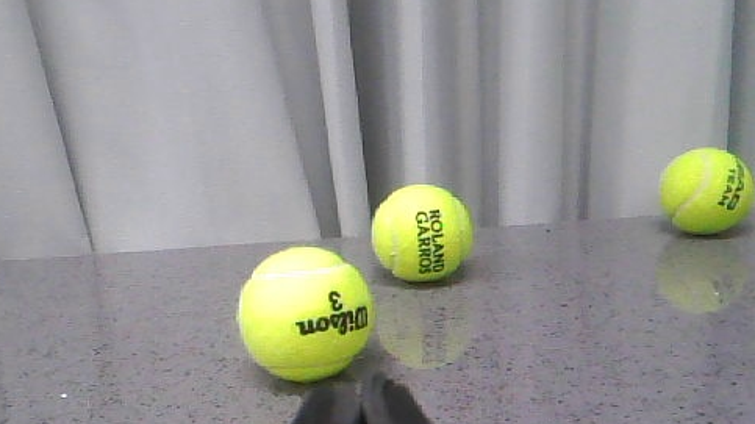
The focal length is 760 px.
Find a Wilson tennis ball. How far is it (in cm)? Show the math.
Location: (304, 309)
Opposite edges: (238, 314), (372, 314)
Size in pixels = 372 - 238 = 134 px
True size ≈ 6.6 cm
Distance from the camera = focal length · true size / size in pixels = 760 · 6.6 / 134 = 37.4 cm
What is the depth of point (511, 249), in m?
0.593
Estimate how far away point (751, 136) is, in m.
0.662
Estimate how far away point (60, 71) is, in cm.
62.3
